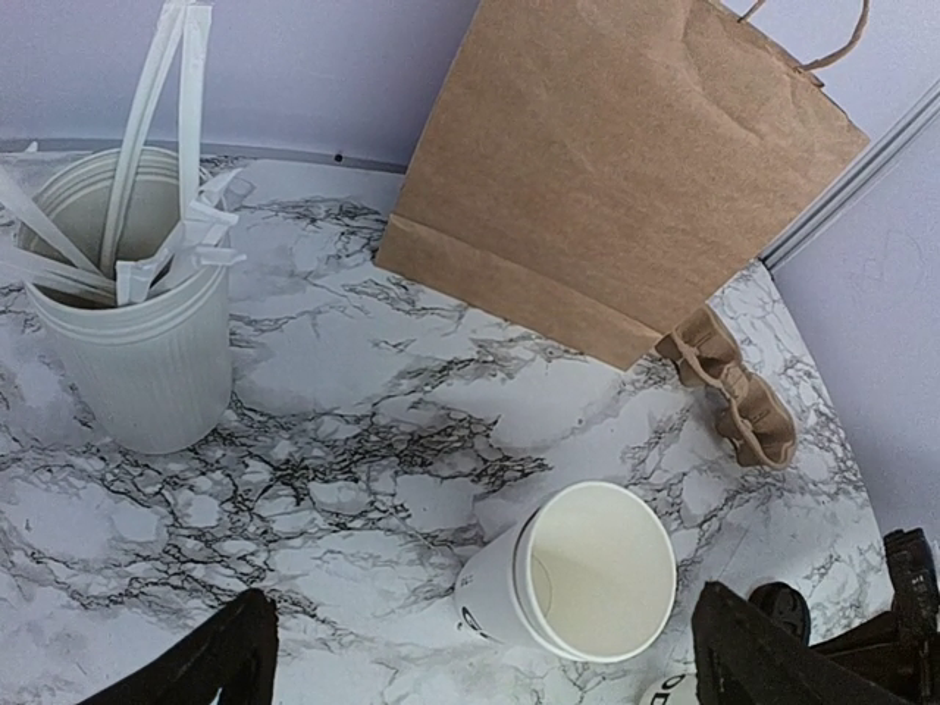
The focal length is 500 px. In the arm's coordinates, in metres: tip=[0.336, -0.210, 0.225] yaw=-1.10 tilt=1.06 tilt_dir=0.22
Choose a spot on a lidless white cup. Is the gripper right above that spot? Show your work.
Lidless white cup: at (585, 594)
Spot straight below the gripper: (339, 631)
Error right in the image ≈ 0.136 m
Error up in the image ≈ 0.024 m
Image right, in the arm's axes = (cos(yaw), sin(yaw)) = (cos(-1.10), sin(-1.10)) = (0.454, -0.891)
Image up, in the arm's axes = (-sin(yaw), cos(yaw)) = (0.891, 0.454)
Move = error right × image right + error up × image up = 0.136 × (0.454, -0.891) + 0.024 × (0.891, 0.454) = (0.083, -0.110) m
Target = tip + move = (0.336, -0.210) + (0.083, -0.110) = (0.419, -0.320) m
Length of the move = √(0.083² + (-0.110)²) = 0.138 m
Lined up (within 0.02 m)? 0.138 ≥ 0.02, so no
